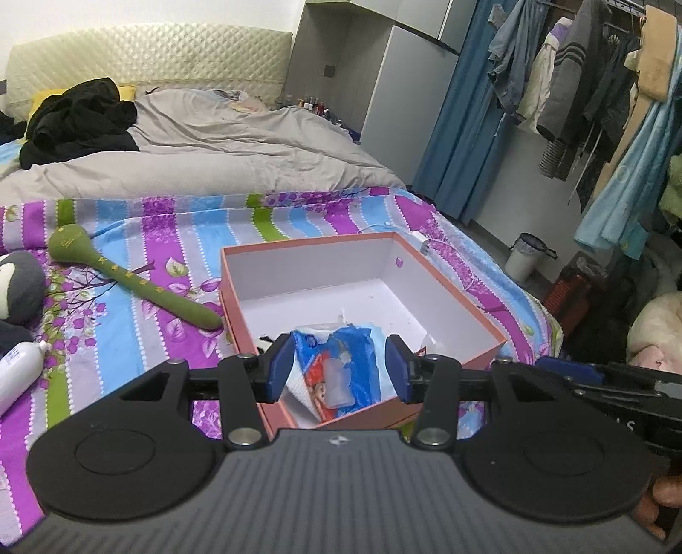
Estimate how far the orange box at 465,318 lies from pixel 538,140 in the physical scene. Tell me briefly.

It comes to 203.6 cm.

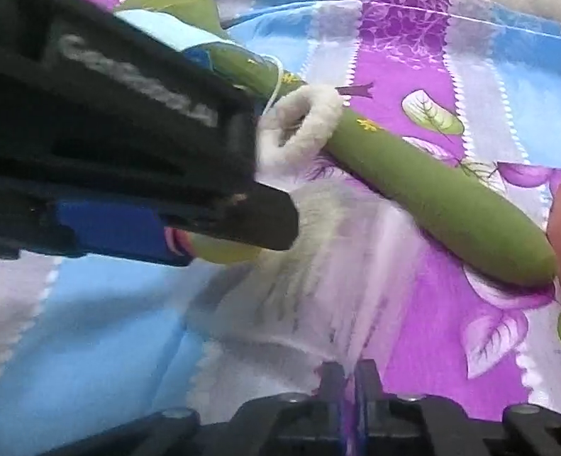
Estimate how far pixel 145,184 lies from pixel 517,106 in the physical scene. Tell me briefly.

It comes to 34.0 cm.

